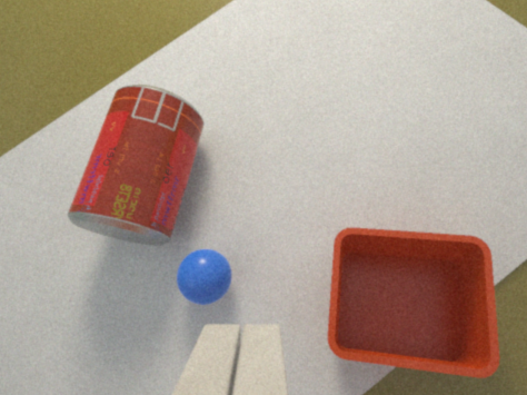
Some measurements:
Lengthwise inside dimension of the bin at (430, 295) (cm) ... 8.0 centimeters
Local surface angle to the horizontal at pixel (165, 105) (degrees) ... 37°
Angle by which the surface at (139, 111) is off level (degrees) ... 13°
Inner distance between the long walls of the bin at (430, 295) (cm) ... 6.6 centimeters
